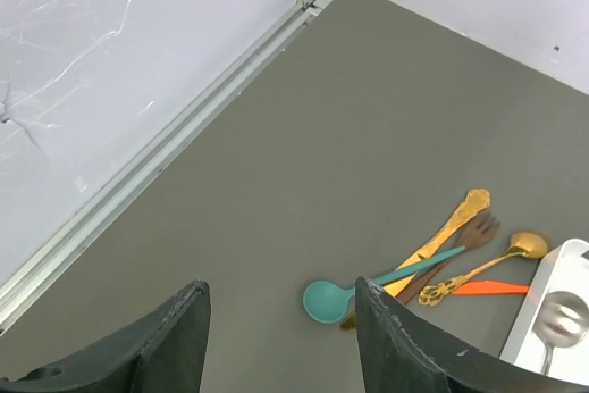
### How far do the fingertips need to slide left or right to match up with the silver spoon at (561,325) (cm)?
Right 25.3 cm

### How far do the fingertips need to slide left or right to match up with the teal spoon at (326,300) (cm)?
Right 4.3 cm

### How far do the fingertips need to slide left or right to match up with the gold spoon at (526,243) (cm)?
Right 25.2 cm

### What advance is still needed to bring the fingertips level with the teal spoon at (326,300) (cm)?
14.0 cm

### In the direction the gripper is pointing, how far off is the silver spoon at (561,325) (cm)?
11.2 cm

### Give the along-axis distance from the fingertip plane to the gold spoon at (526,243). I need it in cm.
20.4 cm

